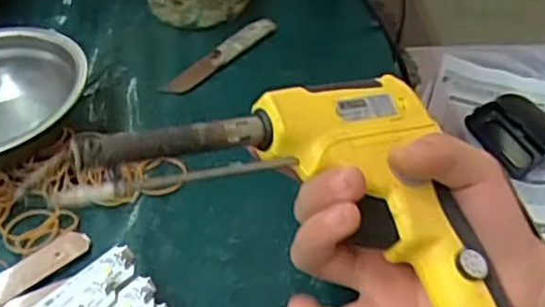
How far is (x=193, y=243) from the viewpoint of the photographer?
379 mm

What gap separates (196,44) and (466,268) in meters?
0.296

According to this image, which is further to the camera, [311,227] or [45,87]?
[45,87]

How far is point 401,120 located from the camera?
326 mm

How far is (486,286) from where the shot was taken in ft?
0.947

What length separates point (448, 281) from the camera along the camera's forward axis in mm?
290

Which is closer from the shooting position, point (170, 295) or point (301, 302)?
point (301, 302)

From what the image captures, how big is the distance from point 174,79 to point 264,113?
0.187 meters

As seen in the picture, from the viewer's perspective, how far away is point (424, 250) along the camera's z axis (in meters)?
0.296

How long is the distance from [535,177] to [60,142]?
0.654 m

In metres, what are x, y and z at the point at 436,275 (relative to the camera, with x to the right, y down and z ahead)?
(0.068, 0.051, 0.292)

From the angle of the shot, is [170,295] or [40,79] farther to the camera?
[40,79]

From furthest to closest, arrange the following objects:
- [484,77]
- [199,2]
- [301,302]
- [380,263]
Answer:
1. [484,77]
2. [199,2]
3. [380,263]
4. [301,302]

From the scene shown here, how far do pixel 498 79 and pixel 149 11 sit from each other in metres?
0.678

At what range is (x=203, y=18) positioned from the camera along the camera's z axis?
528 mm

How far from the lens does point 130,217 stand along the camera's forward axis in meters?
0.390

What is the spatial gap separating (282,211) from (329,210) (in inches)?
4.11

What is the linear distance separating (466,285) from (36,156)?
268 mm

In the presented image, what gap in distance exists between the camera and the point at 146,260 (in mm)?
369

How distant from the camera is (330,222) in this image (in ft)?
0.924

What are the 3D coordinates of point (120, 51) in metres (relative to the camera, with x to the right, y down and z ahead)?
(-0.117, -0.078, 0.511)

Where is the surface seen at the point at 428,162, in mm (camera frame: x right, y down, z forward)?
(66, 4, 296)

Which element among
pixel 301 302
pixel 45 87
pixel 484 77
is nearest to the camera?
pixel 301 302
